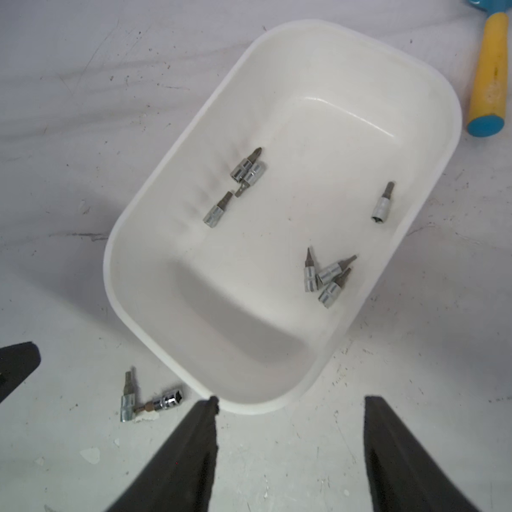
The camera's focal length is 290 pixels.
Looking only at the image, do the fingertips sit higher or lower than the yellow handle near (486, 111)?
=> lower
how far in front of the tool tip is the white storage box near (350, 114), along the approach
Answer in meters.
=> 0.222 meters
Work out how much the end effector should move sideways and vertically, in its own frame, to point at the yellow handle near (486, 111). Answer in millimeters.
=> 155 millimeters to the right / 79 millimeters up
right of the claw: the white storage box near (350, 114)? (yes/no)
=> yes
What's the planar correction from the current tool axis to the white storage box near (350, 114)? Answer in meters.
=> 0.055 meters to the right / 0.074 meters up
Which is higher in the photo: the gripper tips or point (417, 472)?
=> the gripper tips
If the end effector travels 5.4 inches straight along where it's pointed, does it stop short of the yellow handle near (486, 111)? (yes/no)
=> yes
